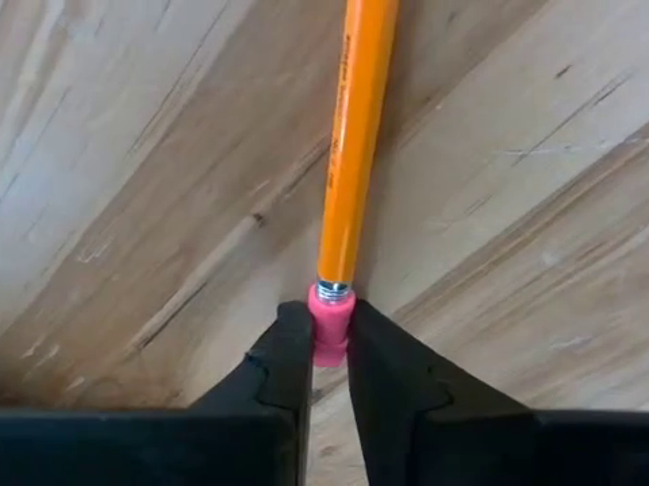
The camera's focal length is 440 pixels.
Q: Work out which of the orange pencil at pixel (354, 150) and point (623, 400) is closer to the camera.
A: the orange pencil at pixel (354, 150)
Q: Work out which of point (42, 19) and point (160, 326) is closer to the camera.
A: point (42, 19)
Q: Give me the depth of point (118, 108).
A: about 8.0 cm
Q: Tell me the distance from the viewpoint to the table at pixel (65, 203).
A: about 9.0 cm
Q: what depth is point (522, 230) at
A: about 9.8 cm
Q: Checking: how far is point (618, 124) from my camera right now?
A: about 8.5 cm
Q: Give the depth of point (640, 215) relative to the camera.
A: about 9.7 cm
Q: How far is point (522, 230) located from the orange pencil at pixel (354, 150)?
A: about 4.4 cm
